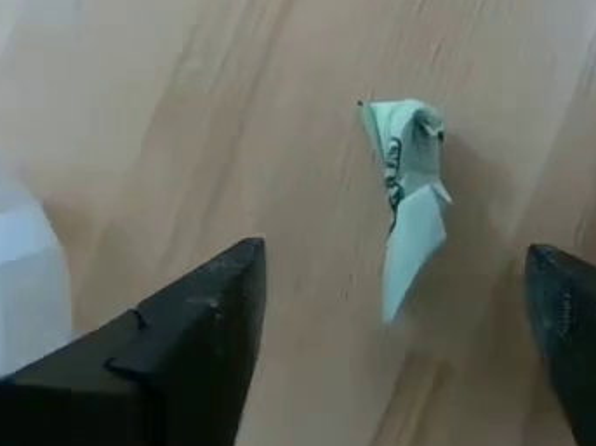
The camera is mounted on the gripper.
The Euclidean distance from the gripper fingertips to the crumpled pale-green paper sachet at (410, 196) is 1.6 cm.
